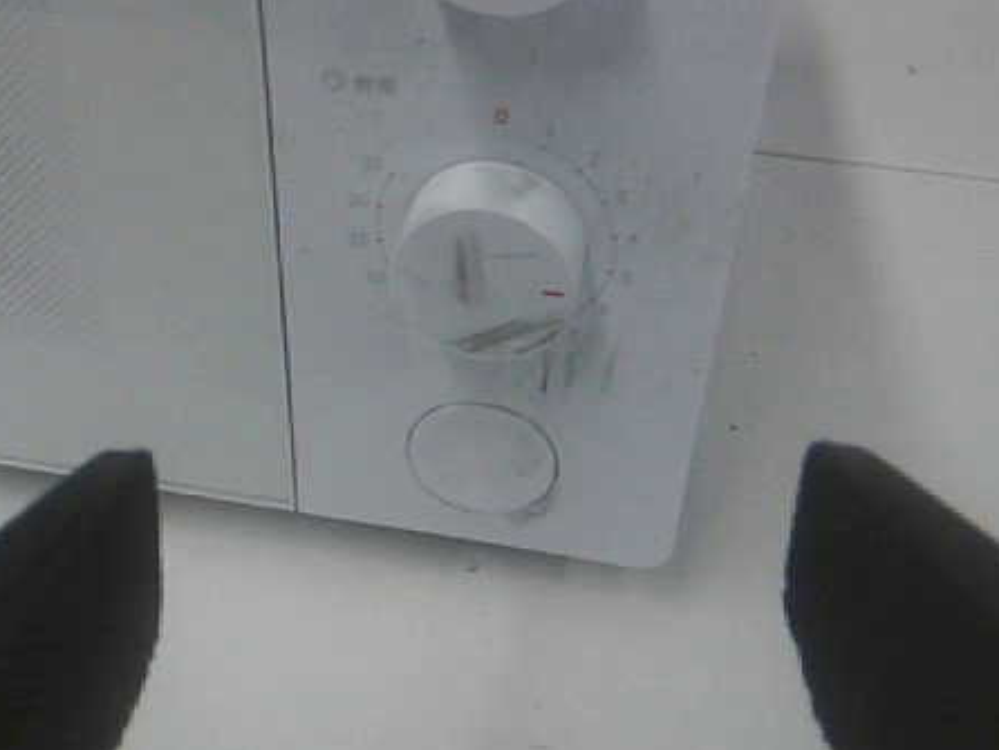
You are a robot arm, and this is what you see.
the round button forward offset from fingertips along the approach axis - 12.3 cm.
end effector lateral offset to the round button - Right: 0.4 cm.
